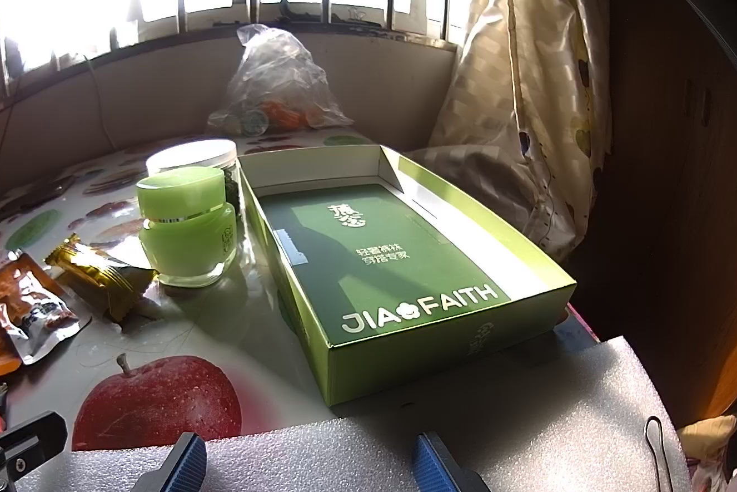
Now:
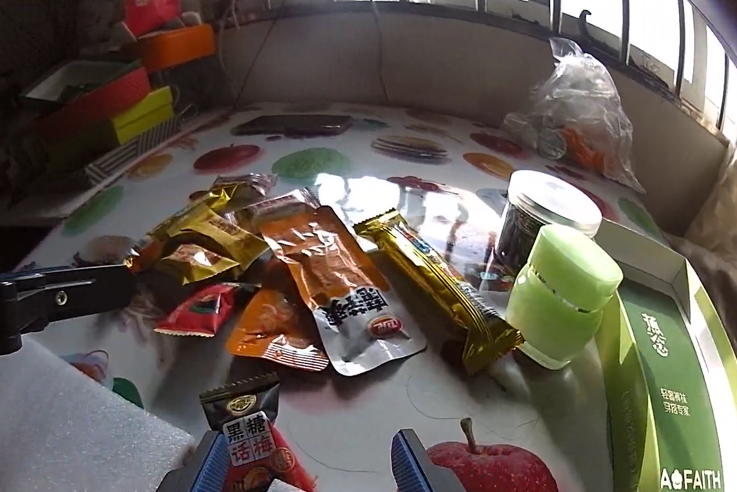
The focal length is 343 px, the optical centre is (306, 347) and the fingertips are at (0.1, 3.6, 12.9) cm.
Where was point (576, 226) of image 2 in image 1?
[199, 166]
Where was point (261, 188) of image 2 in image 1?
out of view
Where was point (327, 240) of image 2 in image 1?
[22, 279]
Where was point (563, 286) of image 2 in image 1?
[160, 210]
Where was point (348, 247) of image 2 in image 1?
[37, 277]
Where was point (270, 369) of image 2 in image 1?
out of view
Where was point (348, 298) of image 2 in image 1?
[31, 311]
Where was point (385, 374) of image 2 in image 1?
[61, 352]
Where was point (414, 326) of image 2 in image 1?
[83, 309]
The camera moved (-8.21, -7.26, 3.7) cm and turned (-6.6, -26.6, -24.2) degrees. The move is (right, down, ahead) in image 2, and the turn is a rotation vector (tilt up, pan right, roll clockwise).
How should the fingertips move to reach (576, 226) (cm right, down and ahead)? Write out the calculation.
Same point in image 1: (199, 166)
Lens distortion: too large to triangulate
Estimated depth ≈ 14.8 cm
Right of the camera ≈ 16.2 cm
Down from the camera ≈ -7.3 cm
Offset = (right, down, depth) - fingertips = (16.2, -7.3, 14.8) - (0.1, 3.6, 12.9) = (16.1, -10.9, 1.9) cm
Between the fingers? no
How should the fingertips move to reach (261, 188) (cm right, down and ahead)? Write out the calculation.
Same point in image 1: out of view, so can't triangulate
Estimated depth ≈ 27.8 cm
Right of the camera ≈ -3.9 cm
Down from the camera ≈ -14.0 cm
Offset = (right, down, depth) - fingertips = (-3.9, -14.0, 27.8) - (0.1, 3.6, 12.9) = (-4.0, -17.6, 14.9) cm
Between the fingers? no
